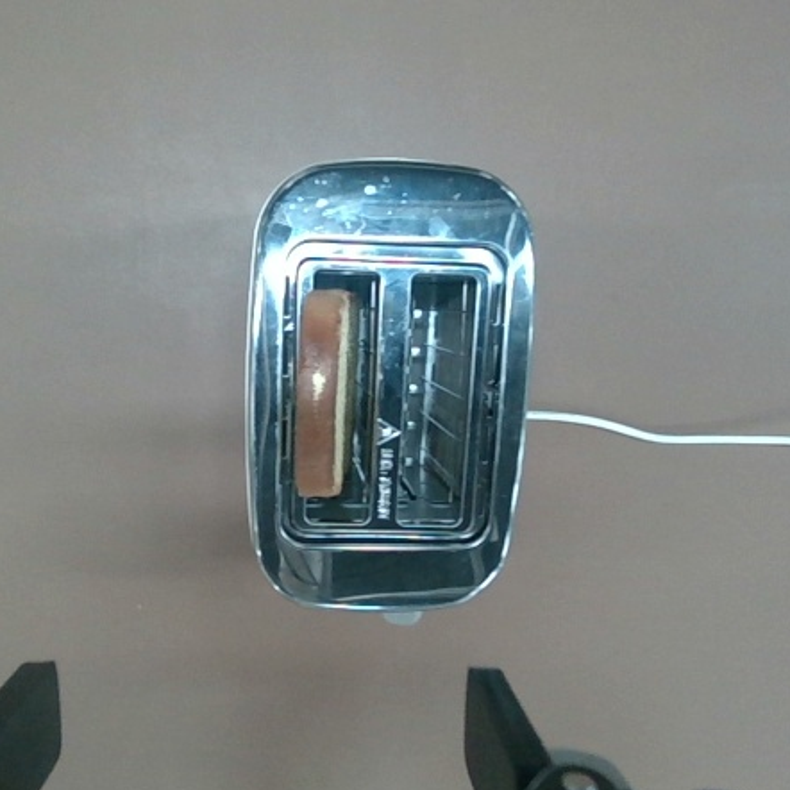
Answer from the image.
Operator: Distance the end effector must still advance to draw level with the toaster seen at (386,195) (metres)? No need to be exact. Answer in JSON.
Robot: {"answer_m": 0.21}
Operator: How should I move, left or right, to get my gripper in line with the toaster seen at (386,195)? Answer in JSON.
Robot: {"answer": "right"}
